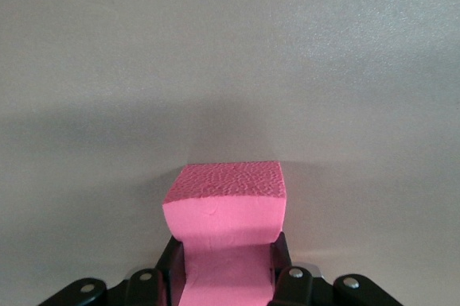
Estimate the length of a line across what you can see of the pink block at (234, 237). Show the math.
True size ≈ 4.5 cm
Endpoints: (178, 239), (277, 236)
Apparent size = √((277 − 178)² + (239 − 236)²) = 99 px
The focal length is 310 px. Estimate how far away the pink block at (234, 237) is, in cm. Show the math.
Depth = focal length × true size ÷ apparent size = 310 × 4.5 ÷ 99 = 14.1 cm
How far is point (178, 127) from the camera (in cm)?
19.1
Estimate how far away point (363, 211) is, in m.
0.199
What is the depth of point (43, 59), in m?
0.185
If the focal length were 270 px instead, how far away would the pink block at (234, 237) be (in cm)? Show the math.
Depth = focal length × true size ÷ apparent size = 270 × 4.5 ÷ 99 = 12.3 cm
